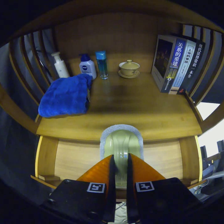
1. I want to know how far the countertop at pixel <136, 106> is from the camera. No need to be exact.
30 cm.
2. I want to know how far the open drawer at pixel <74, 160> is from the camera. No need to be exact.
31 cm.
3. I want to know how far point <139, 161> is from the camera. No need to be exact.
11 cm.
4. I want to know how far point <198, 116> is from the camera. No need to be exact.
22 cm.
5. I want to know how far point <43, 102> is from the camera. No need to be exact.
27 cm.
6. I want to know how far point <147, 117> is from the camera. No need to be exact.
26 cm.
